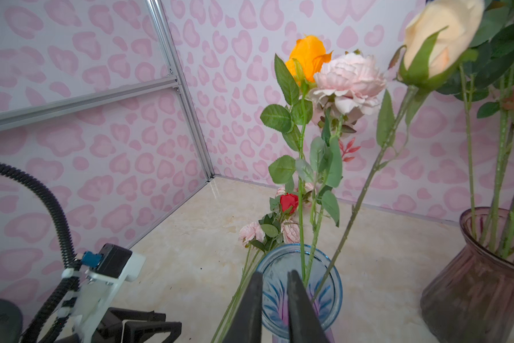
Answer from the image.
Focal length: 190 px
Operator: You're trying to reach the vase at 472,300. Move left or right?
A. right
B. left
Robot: A
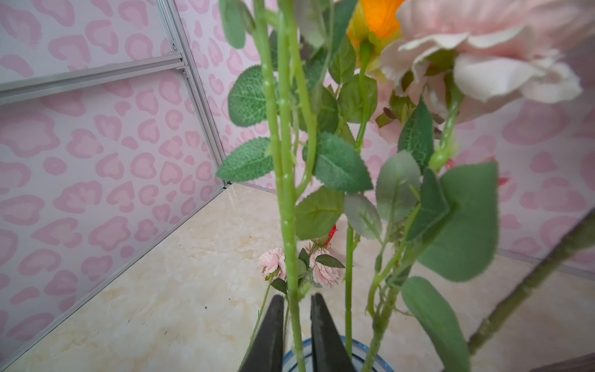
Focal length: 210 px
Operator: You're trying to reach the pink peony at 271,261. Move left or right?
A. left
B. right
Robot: A
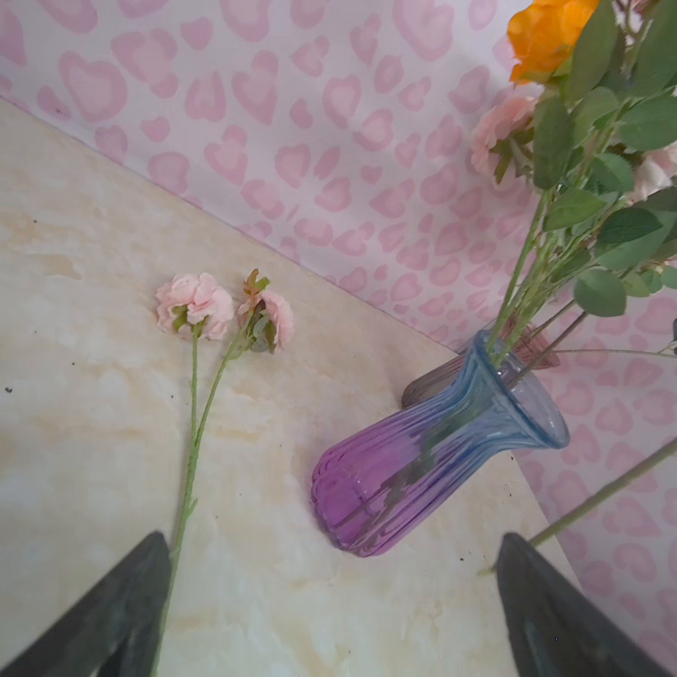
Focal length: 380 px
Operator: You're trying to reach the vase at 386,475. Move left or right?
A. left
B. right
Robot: B
